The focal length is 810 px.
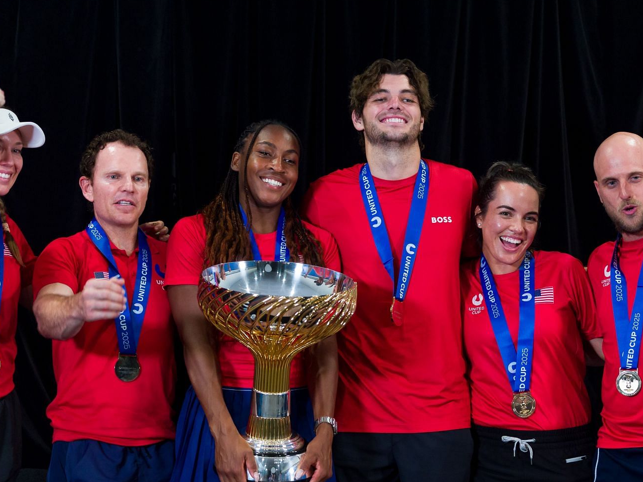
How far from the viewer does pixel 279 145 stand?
2.90m

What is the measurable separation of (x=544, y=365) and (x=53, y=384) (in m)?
2.17

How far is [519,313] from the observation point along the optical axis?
9.90 feet

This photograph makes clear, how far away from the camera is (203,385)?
2556 mm

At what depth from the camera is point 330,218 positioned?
313 centimetres

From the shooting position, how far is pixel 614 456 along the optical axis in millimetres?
2891

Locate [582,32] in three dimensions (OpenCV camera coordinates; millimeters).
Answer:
(1307, -1044, 4099)

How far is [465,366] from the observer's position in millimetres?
3103

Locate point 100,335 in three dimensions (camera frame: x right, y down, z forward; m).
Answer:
(-0.75, 0.32, 2.72)

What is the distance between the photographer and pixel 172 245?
8.99 feet

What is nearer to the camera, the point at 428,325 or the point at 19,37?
the point at 428,325

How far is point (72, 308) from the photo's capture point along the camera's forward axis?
7.71 ft

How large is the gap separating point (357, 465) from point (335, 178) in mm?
1108

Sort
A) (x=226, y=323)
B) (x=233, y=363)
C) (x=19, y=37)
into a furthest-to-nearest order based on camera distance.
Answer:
1. (x=19, y=37)
2. (x=233, y=363)
3. (x=226, y=323)

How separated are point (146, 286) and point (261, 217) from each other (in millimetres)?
472

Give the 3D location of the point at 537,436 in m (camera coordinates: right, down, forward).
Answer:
(0.77, 0.70, 2.92)

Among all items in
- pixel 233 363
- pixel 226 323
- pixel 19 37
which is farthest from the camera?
pixel 19 37

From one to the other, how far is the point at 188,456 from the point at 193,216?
0.81 m

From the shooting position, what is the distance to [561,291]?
3.07m

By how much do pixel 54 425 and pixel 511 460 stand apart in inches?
63.2

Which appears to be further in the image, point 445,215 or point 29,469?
point 29,469

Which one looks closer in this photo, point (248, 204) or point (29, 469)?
point (248, 204)

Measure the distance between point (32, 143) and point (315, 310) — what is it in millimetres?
1416
